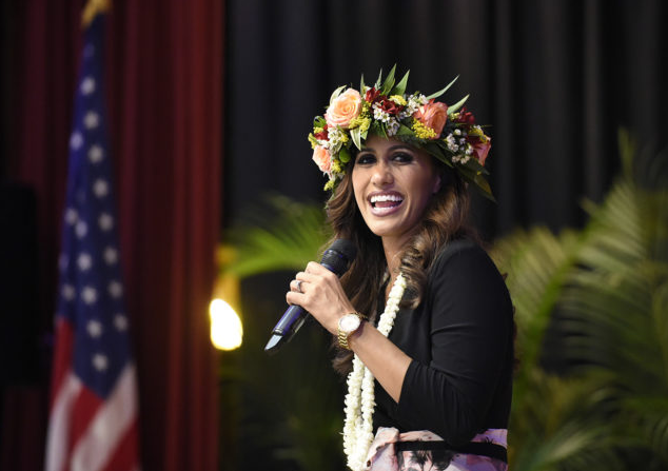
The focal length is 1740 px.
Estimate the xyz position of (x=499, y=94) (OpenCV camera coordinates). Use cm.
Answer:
(75, -64, 786)

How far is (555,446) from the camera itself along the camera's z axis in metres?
6.23

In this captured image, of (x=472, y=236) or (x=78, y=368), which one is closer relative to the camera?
(x=472, y=236)

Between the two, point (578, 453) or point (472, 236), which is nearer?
point (472, 236)

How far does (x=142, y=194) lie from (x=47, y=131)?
0.84 m

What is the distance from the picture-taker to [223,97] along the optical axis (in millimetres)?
8578

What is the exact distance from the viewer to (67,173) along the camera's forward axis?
29.3ft

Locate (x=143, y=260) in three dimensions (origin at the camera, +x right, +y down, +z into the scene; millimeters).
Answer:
(-948, 126, 8672)

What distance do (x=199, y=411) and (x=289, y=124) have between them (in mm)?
1429

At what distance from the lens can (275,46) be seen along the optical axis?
8.48 m

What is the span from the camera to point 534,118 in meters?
7.85

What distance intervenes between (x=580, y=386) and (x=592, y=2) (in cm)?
179

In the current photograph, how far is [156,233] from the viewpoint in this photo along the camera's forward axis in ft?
28.4

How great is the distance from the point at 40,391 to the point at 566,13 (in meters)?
3.41

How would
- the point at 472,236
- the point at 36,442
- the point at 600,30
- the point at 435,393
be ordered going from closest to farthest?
the point at 435,393
the point at 472,236
the point at 600,30
the point at 36,442

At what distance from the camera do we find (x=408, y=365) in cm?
277

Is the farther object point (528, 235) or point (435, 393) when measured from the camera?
point (528, 235)

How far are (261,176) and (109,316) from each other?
105cm

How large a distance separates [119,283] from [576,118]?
222 centimetres

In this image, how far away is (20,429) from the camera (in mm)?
9109

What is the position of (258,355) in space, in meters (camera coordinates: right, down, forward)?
(-0.34, 0.54, 7.86)

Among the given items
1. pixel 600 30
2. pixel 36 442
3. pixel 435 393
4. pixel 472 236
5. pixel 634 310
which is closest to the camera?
pixel 435 393

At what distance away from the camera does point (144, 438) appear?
28.0 ft
